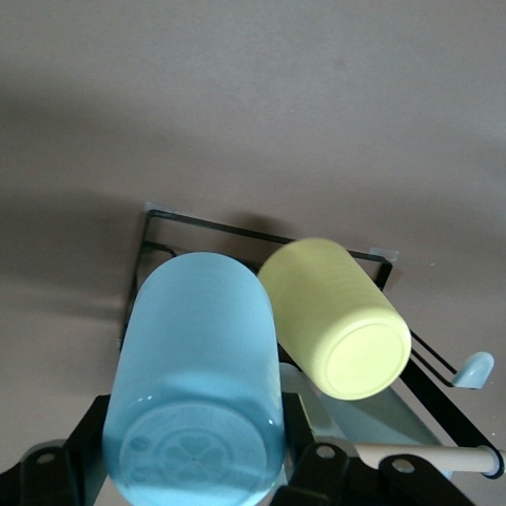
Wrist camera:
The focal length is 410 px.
**Question:** Hey, how wide's the yellow cup?
**Answer:** approx. 7.1 cm

**Question:** Can you estimate how long the yellow cup is?
**Answer:** approx. 11.5 cm

**Question:** For this image, determine the depth of the yellow cup.
**Answer:** approx. 23.7 cm

